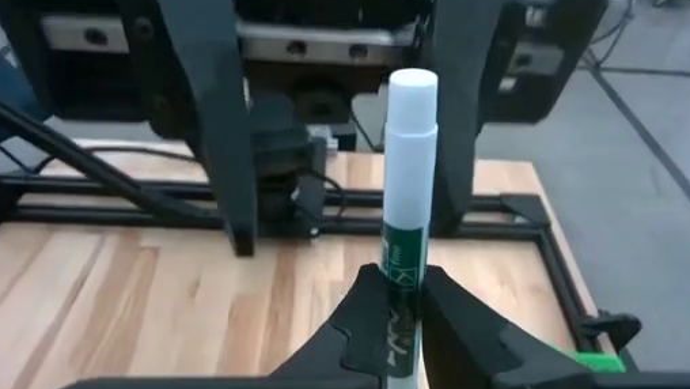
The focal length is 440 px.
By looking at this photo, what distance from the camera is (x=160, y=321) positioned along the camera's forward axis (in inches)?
19.52

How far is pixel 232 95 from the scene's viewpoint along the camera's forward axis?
0.10 m

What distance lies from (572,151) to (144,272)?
221.3 centimetres

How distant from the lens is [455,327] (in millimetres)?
72

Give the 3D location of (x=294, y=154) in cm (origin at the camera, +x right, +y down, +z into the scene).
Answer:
(-5.7, -4.5, 50.9)

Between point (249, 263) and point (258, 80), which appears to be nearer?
point (258, 80)

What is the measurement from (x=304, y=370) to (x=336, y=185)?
0.56 metres

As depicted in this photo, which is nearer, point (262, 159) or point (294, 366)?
point (294, 366)

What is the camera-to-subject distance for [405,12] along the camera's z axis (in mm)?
145

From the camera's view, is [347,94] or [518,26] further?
[347,94]

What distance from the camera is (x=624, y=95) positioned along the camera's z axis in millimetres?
2676

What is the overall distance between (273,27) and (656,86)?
3.41 meters

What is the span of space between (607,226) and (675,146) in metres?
0.90

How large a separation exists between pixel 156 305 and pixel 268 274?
0.13 meters

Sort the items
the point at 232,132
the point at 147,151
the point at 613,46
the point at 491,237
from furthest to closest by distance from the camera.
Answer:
the point at 613,46 > the point at 147,151 > the point at 491,237 > the point at 232,132

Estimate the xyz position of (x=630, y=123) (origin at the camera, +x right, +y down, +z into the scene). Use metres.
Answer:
(1.627, -0.405, 2.448)

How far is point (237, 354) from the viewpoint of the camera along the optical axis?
473 millimetres

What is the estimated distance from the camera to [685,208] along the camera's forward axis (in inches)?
76.35

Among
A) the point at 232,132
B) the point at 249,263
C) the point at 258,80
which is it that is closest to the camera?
the point at 232,132

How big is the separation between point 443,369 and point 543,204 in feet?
2.09

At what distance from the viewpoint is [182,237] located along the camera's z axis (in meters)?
0.59

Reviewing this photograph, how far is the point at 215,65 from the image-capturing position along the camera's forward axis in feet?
0.36

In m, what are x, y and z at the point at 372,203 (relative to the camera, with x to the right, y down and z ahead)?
(0.040, 0.013, 0.626)
